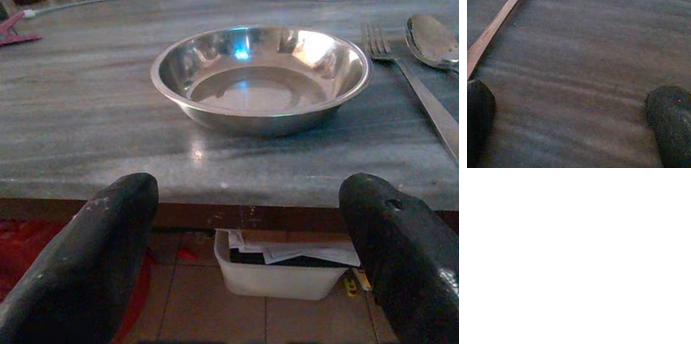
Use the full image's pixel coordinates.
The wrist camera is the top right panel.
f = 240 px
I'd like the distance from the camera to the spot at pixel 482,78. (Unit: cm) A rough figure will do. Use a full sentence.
Measured from the camera, the spot at pixel 482,78 is 10 cm away.
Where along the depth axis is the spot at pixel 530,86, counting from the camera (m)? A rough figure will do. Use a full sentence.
The depth of the spot at pixel 530,86 is 0.10 m.
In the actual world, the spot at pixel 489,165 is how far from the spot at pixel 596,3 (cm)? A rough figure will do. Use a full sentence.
Between the spot at pixel 489,165 and the spot at pixel 596,3, the distance is 10 cm.
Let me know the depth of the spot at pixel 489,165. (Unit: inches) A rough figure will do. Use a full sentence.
From the viewpoint of this photo, the spot at pixel 489,165 is 3 in away.
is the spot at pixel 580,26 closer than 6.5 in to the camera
Yep
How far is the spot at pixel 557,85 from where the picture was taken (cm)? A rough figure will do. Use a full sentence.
Measured from the camera, the spot at pixel 557,85 is 10 cm away.
